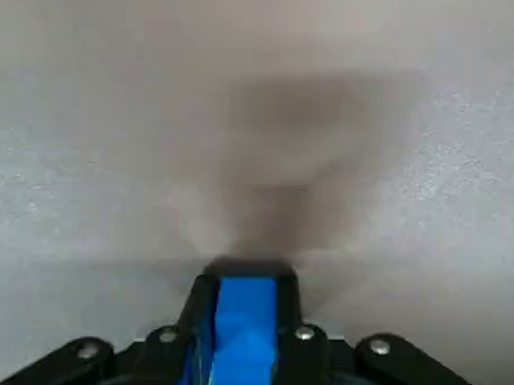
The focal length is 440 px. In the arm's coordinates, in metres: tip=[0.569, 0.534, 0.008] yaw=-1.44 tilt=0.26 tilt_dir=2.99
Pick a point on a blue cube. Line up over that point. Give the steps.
Blue cube: pixel (245, 336)
Where the gripper would land: (248, 294)
Offset right in the picture ≈ 0.004 m
Offset up in the picture ≈ 0.013 m (as if seen from straight overhead; perspective puts the point's pixel below the landing spot)
Picture right, in the arm's axes = (cos(yaw), sin(yaw)) = (cos(-1.44), sin(-1.44)) = (0.130, -0.991)
Picture up, in the arm's axes = (-sin(yaw), cos(yaw)) = (0.991, 0.130)
Move = offset right * picture right + offset up * picture up = 0.004 * (0.130, -0.991) + 0.013 * (0.991, 0.130) = (0.013, -0.002) m
New position = tip + move = (0.569, 0.534) + (0.013, -0.002) = (0.582, 0.532) m
Length of the move = sqrt(0.013^2 + (-0.002)^2) = 0.013 m
Lined up already (within 0.02 m)? 0.013 < 0.02, so yes
